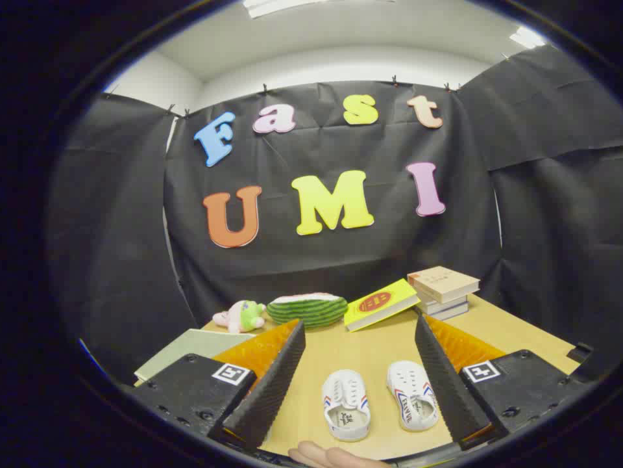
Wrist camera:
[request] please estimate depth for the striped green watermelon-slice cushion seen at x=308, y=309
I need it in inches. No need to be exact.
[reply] 26 inches.
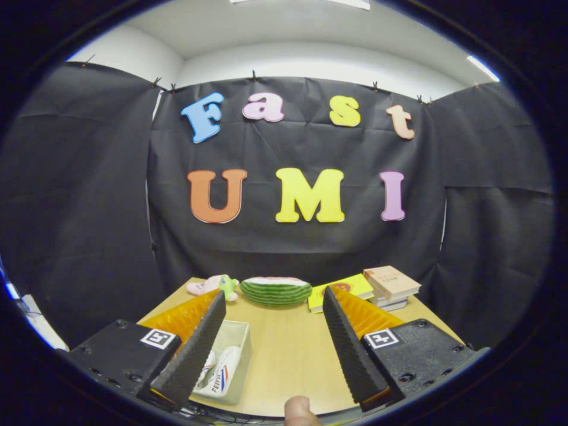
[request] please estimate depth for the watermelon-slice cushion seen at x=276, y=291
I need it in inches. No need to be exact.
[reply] 27 inches.
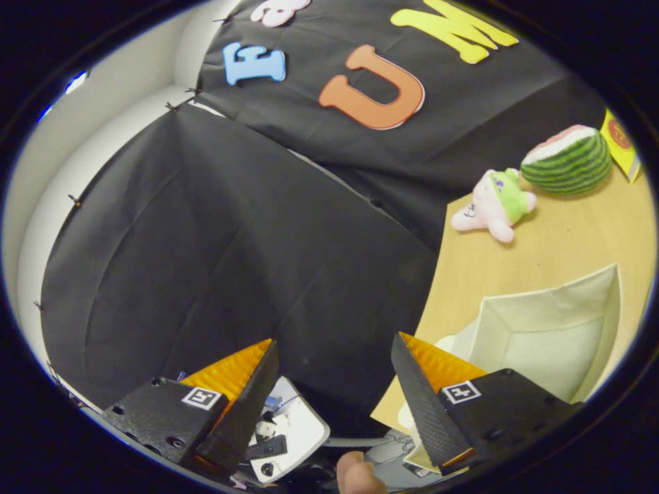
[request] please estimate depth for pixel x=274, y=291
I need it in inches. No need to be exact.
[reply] 31 inches.
